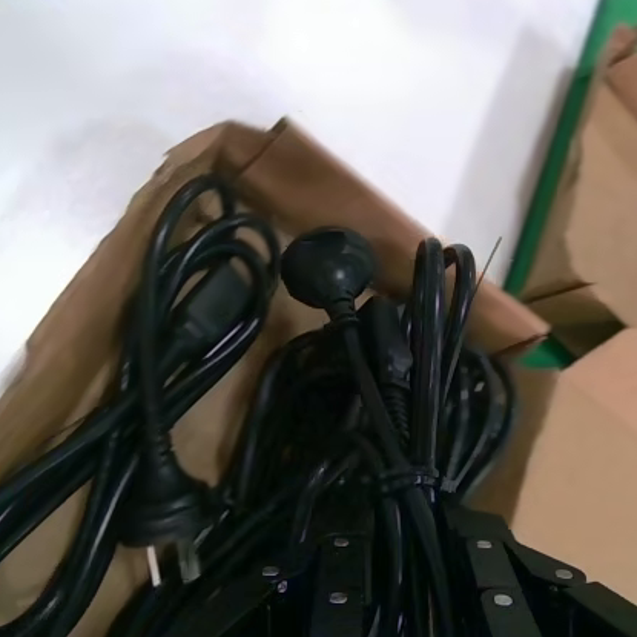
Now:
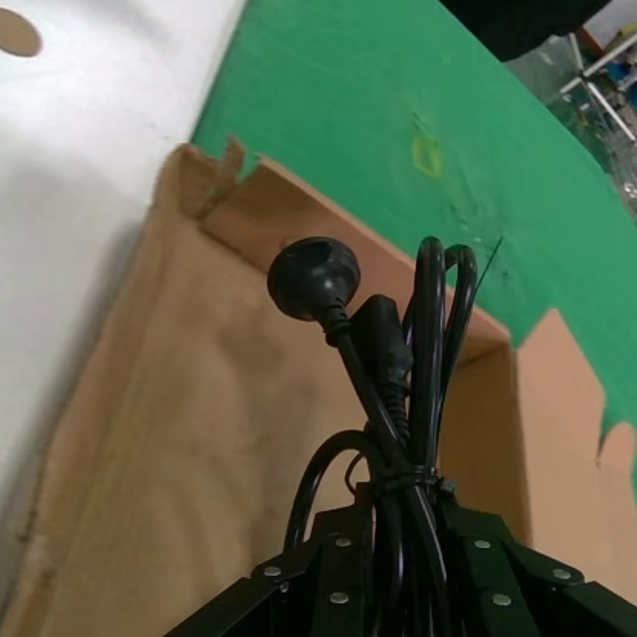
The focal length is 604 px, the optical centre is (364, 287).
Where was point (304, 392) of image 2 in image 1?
out of view
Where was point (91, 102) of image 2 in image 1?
out of view
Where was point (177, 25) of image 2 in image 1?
out of view
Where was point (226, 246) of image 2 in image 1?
[613, 89]
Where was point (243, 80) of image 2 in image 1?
out of view
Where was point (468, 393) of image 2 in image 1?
out of view
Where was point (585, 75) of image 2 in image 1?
out of view
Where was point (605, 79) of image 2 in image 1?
out of view
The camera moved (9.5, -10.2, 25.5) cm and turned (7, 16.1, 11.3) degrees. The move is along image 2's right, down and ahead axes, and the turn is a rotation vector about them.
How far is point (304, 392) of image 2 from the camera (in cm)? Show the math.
Match in image 1: out of view, so can't triangulate
Depth ≈ 28.6 cm
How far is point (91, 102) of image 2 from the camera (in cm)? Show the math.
Match in image 1: out of view, so can't triangulate
Depth ≈ 28.4 cm
